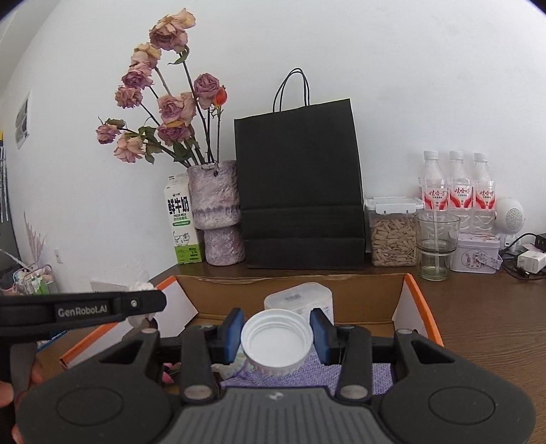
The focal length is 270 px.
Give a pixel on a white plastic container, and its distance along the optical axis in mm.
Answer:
(300, 297), 243 mm

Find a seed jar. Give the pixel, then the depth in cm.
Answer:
[392,235], 46.0 cm

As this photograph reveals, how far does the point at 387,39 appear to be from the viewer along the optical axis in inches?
18.24

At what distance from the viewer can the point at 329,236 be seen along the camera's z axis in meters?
0.50

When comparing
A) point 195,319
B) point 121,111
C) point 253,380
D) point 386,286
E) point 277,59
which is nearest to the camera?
point 253,380

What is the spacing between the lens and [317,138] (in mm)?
476

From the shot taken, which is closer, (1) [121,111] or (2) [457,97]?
(2) [457,97]

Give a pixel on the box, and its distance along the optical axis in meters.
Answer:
[362, 290], 0.298 meters

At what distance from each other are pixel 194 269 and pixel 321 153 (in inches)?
15.42

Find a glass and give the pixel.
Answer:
[435, 244]

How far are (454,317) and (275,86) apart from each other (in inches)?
23.36

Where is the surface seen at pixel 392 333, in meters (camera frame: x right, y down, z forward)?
(0.144, 0.130, 0.273)

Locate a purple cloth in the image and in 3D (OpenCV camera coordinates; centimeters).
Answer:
(323,372), at (4.0, 11.9, 18.5)

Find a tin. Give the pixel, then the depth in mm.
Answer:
(474, 256), 380 mm

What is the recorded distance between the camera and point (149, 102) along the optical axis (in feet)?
2.37

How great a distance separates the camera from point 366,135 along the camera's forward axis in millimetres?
537

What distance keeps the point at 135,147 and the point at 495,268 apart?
774 mm

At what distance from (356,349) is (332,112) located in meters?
0.46

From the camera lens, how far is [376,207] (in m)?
0.45

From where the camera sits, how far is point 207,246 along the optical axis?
621 mm

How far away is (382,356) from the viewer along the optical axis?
0.267 feet

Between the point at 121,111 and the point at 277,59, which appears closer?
the point at 277,59

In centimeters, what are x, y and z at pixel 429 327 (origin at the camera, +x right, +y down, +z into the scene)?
(13.0, 8.3, 17.8)
